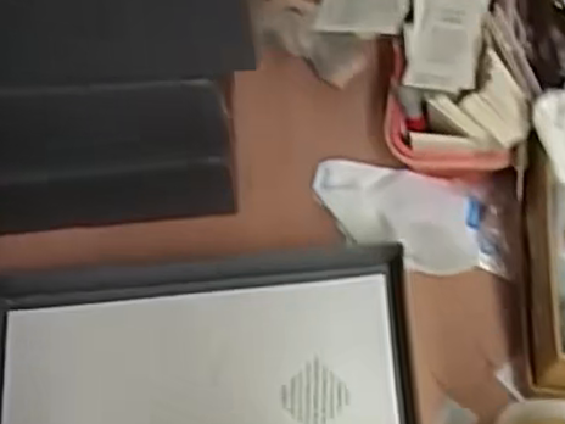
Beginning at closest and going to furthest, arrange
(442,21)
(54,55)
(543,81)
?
(54,55) < (543,81) < (442,21)

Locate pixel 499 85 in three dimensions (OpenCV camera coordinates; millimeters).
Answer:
(147, -86, 584)

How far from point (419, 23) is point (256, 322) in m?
0.247

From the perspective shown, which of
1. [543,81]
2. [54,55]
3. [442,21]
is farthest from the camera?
[442,21]

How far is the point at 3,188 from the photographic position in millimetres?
601

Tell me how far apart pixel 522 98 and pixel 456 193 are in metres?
0.100

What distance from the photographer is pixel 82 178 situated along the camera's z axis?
23.57 inches

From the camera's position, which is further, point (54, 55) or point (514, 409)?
point (514, 409)

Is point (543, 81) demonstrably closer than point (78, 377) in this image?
Yes

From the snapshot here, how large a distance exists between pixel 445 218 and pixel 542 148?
0.107 metres

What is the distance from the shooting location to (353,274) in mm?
637

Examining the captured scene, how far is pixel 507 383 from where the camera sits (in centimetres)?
59.9

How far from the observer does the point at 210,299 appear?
640 millimetres

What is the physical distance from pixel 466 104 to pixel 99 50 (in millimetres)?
250

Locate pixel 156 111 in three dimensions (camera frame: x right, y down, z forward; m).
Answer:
(-0.074, -0.059, 0.529)

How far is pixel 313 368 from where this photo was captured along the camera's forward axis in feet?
1.997

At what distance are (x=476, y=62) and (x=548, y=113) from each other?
75mm

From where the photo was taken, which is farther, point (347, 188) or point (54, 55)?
point (347, 188)

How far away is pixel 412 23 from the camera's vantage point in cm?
64.0

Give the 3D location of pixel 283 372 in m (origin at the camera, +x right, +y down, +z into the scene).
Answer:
(0.001, 0.112, 0.610)

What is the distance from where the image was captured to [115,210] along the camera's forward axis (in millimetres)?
647

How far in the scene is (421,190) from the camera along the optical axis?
2.152ft

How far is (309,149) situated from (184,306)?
19.5cm
